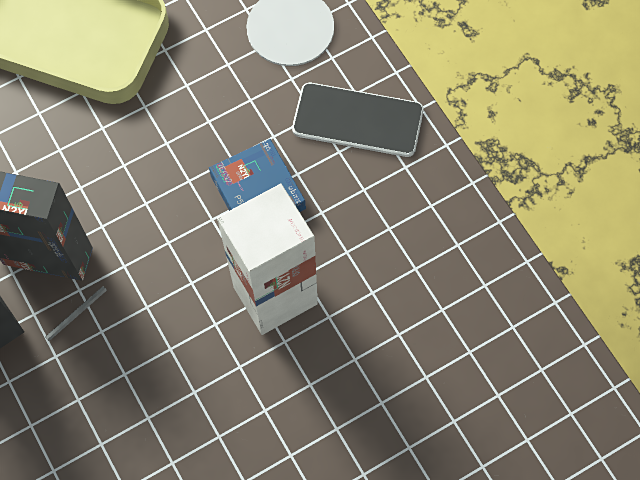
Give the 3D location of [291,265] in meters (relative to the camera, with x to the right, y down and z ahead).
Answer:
(-0.028, 0.025, 1.176)

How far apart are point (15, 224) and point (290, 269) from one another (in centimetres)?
28.0

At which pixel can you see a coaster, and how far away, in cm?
(290, 30), 145.1 cm

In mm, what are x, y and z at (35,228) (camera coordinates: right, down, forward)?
(-283, -11, 1209)

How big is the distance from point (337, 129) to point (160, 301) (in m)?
0.28

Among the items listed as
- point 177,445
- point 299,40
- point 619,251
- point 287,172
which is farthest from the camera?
point 619,251

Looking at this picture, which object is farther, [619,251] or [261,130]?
[619,251]

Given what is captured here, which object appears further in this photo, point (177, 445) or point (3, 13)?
point (3, 13)

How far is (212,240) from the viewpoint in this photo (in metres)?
1.36

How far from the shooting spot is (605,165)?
2.35 meters

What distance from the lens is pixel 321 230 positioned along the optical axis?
1.36 meters

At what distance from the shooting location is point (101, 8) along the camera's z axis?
1.47 metres

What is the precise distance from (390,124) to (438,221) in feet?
0.42

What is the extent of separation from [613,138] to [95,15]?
1.24 metres

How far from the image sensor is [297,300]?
1278mm

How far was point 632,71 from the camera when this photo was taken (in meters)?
2.42

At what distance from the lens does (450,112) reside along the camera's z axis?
239.6 centimetres

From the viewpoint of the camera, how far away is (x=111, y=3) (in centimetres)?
146.9
